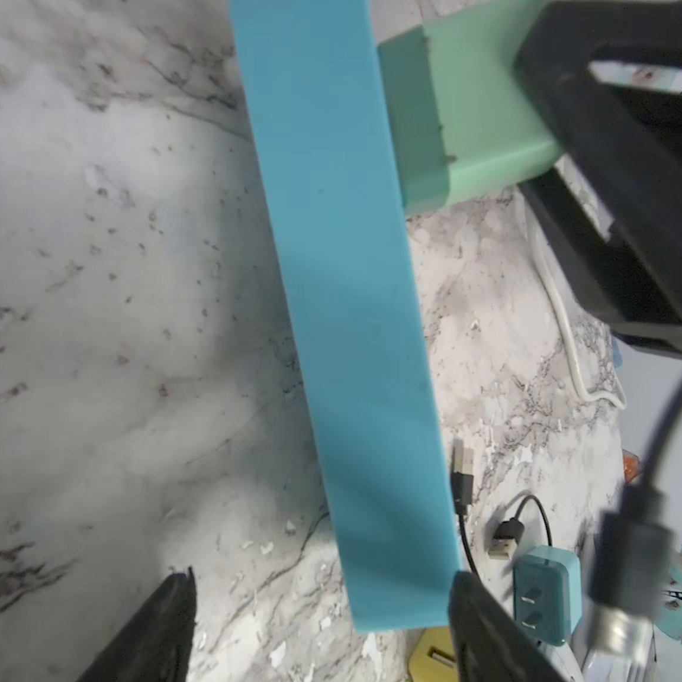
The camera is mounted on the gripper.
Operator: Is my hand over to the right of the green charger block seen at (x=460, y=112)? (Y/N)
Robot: N
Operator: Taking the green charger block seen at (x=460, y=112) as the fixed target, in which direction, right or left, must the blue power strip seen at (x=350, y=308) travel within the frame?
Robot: right
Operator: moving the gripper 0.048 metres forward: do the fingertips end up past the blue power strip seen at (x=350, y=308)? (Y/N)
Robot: Y
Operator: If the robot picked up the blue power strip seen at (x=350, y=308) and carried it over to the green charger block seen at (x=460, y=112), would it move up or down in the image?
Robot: up
